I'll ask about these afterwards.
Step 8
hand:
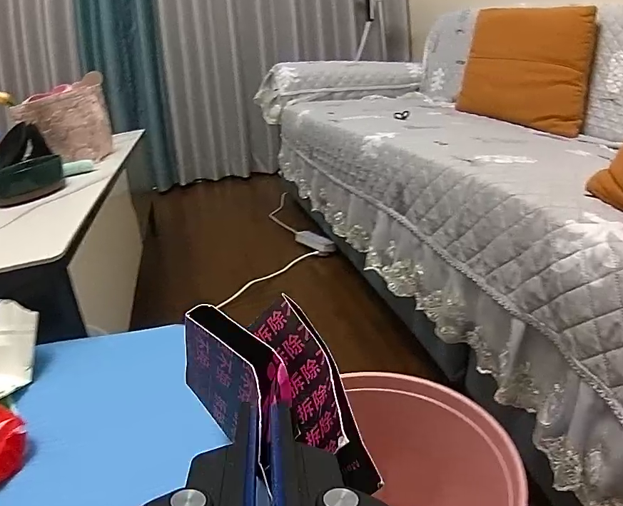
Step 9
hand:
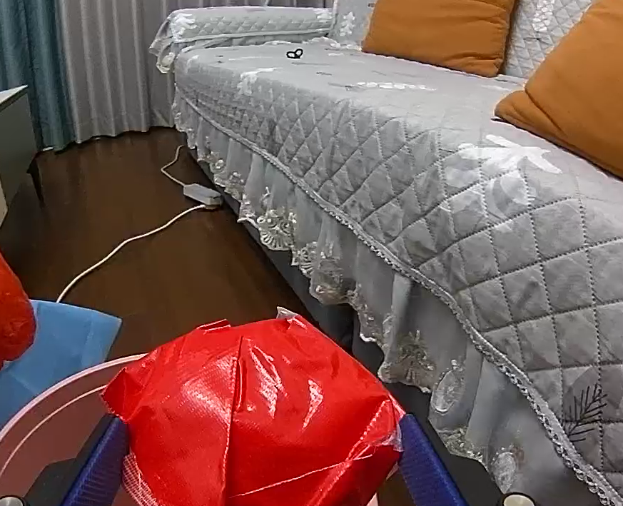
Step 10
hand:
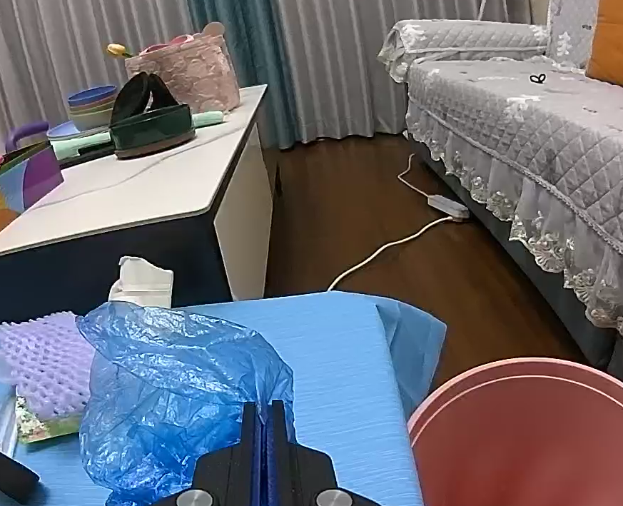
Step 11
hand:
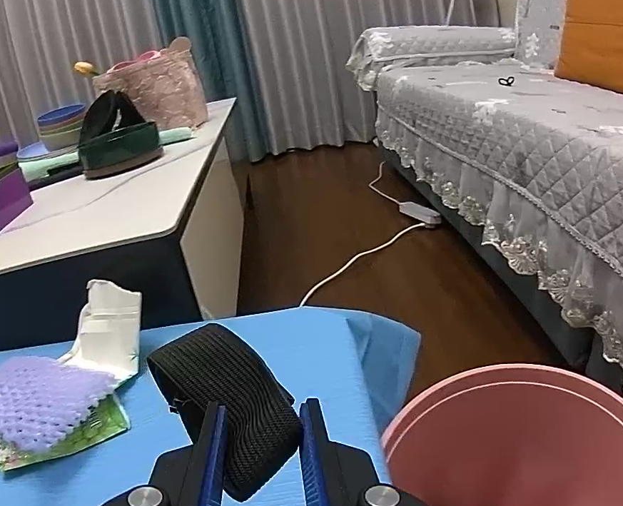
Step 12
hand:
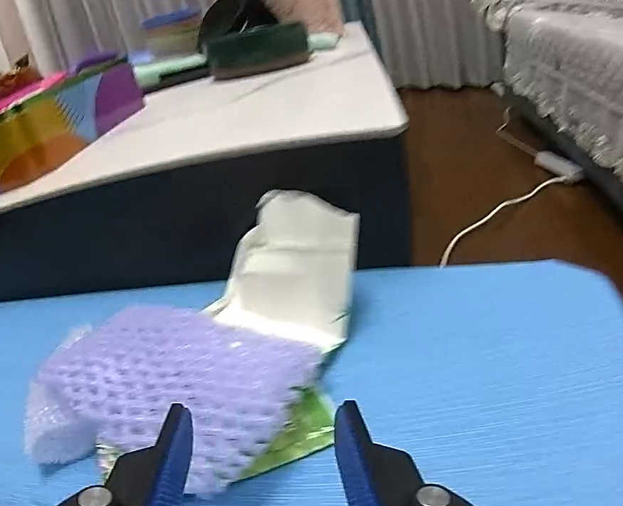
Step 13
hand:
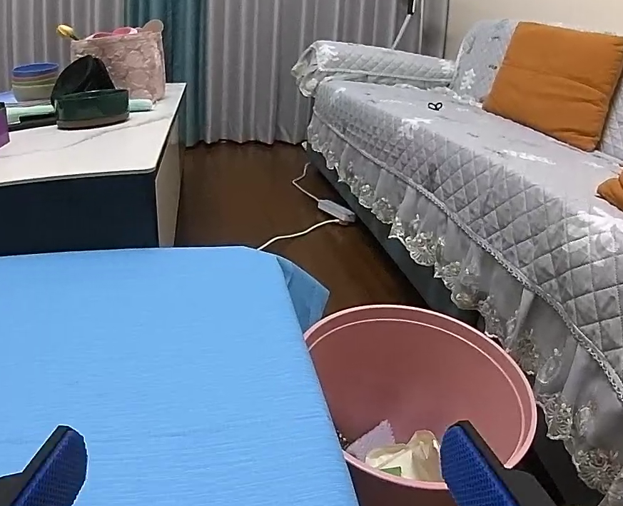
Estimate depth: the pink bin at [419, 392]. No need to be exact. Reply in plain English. Around 0.52 meters.
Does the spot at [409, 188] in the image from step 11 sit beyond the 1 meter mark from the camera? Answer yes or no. yes
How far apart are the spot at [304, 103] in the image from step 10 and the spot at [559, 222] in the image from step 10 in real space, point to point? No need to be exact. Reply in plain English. 1.69 meters
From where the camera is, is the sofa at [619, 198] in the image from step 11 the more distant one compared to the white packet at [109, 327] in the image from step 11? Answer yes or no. yes
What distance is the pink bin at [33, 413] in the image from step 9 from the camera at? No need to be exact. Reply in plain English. 0.24 meters, roughly.
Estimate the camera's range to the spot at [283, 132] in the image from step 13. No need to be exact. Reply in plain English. It's 2.36 meters away.
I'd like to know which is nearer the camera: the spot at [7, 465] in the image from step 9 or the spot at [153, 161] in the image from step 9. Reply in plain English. Closer: the spot at [7, 465] in the image from step 9
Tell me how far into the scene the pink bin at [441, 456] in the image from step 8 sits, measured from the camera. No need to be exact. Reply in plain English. I'd estimate 0.39 meters.
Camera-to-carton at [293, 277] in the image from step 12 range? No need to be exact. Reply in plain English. 0.26 meters, roughly.
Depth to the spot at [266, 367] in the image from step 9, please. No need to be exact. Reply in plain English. 0.12 meters.
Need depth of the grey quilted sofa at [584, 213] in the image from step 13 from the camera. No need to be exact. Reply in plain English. Depth: 0.51 meters.
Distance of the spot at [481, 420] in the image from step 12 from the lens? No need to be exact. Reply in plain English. Roughly 0.19 meters from the viewpoint.
